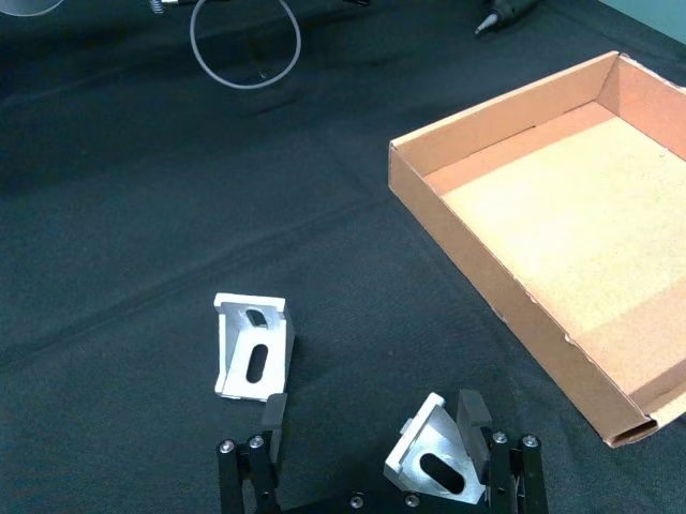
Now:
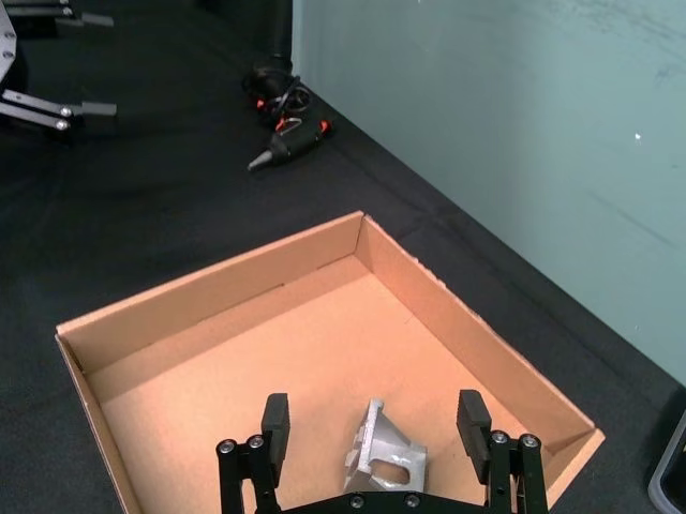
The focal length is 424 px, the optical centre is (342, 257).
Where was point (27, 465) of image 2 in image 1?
[378, 242]
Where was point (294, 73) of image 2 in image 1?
out of view
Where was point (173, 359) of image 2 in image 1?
[459, 180]
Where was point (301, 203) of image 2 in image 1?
[531, 61]
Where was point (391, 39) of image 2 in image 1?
out of view
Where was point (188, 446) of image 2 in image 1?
[490, 237]
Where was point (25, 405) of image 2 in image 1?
[361, 207]
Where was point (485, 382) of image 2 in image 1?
out of view
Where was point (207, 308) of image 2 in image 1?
[480, 141]
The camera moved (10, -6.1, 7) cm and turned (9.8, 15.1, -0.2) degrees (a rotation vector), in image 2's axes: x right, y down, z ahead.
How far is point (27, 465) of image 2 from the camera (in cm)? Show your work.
Same point in image 1: (378, 242)
Lens distortion: small
Without the rotation = (378, 242) rotated by (-9.8, -15.1, 0.2) degrees = (265, 316)
Parallax in x = 265 - 27 = 238 px
Pixels from centre = 265 - 342 = -77 px
Depth = (focal length * move right - pixels from centre * move ahead) / parallax = (424 * 10 - (-77) * 7) / 238 = (4240 - (-539)) / 238 = 4779 / 238 = 20.1 cm
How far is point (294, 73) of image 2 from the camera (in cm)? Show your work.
Same point in image 1: out of view, so can't triangulate
Depth by eye ≈ 99.9 cm
